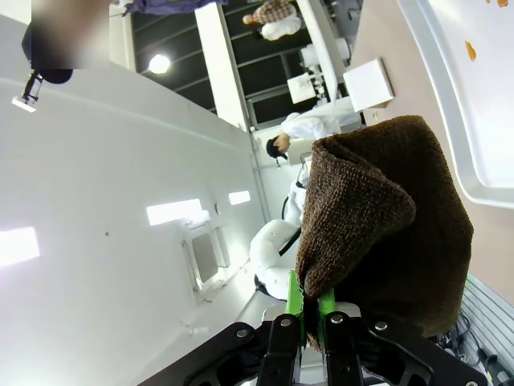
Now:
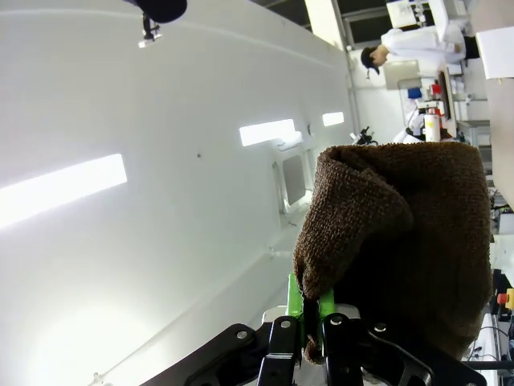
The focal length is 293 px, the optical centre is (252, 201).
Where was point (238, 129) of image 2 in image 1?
[145, 208]
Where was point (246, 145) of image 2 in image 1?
[154, 224]
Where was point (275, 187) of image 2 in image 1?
[186, 266]
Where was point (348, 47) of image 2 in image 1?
[252, 127]
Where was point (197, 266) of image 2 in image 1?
[114, 346]
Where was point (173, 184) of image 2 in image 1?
[83, 262]
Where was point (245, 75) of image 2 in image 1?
[151, 156]
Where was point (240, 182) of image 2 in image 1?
[150, 261]
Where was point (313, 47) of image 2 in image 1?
[218, 129]
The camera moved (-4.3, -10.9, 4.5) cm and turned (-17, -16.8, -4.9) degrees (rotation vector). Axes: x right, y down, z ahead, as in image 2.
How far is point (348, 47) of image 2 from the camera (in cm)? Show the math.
Same point in image 1: (252, 127)
Lens distortion: too large to triangulate
Depth ≈ 518.1 cm
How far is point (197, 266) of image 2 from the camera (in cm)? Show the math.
Same point in image 1: (114, 346)
Lens distortion: too large to triangulate
Depth ≈ 207.6 cm
